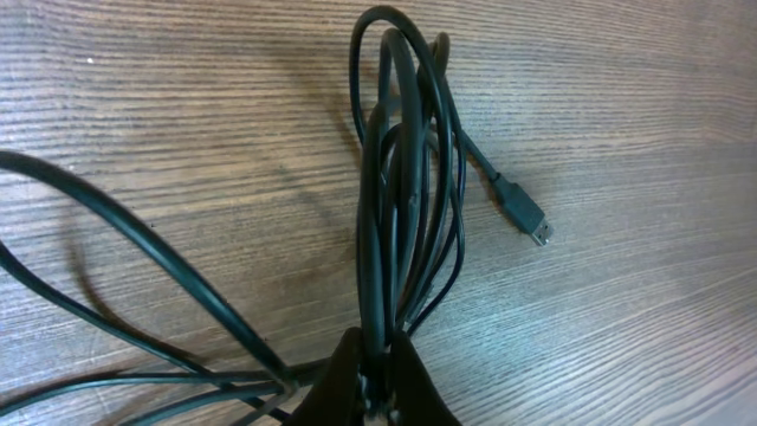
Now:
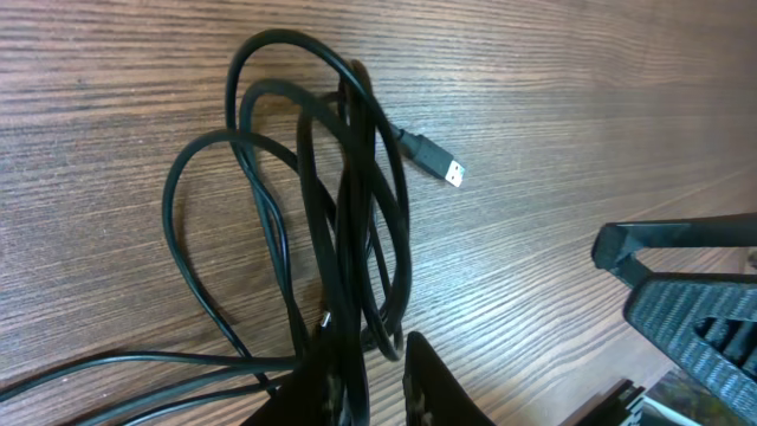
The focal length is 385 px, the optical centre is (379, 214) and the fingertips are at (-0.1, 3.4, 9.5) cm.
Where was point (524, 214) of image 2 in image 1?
[630, 273]
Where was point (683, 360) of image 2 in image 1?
out of view
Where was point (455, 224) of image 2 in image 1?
[565, 283]
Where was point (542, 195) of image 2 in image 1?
[648, 254]
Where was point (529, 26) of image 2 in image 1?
[642, 93]
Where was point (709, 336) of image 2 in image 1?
out of view
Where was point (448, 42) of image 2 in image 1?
[569, 113]
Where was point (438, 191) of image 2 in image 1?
[551, 251]
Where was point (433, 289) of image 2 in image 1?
[541, 346]
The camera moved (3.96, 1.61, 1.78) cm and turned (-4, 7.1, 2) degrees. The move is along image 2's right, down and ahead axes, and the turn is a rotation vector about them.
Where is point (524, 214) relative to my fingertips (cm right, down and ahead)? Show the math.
In image 1: (630, 273)
Lens distortion: small
With the camera's turn undone = (630, 273) rotated by (4, -7.1, -2) degrees = (567, 235)
Parallax in x = 567 - 524 = 43 px
Pixels from centre = 567 - 379 = 188 px
Depth = (focal length * move right - pixels from centre * move ahead) / parallax = (385 * 3.96 - 188 * 1.78) / 43 = (1524.6 - 334.64) / 43 = 1189.96 / 43 = 27.7 cm
Right of the camera = (x - centre x) * depth / focal length = (524 - 379) * 27.7 / 385 = 10.4 cm
Down from the camera = (y - centre y) * depth / focal length = (214 - 214) * 27.7 / 385 = 0.0 cm
From the fingertips = (right, down, depth) - fingertips = (10.4, 0.0, 27.7) - (-0.1, 3.4, 9.5) = (10.5, -3.4, 18.2) cm
Would closing now pinch that exact spot? no
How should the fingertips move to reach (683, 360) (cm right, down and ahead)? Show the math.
In image 1: out of view, so can't triangulate
Depth ≈ 10.2 cm
Right of the camera = (x - centre x) * depth / focal length = (683 - 379) * 10.2 / 385 = 8.1 cm
Down from the camera = (y - centre y) * depth / focal length = (360 - 214) * 10.2 / 385 = 3.9 cm
From the fingertips = (right, down, depth) - fingertips = (8.1, 3.9, 10.2) - (-0.1, 3.4, 9.5) = (8.2, 0.5, 0.7) cm
Would closing now pinch that exact spot? no
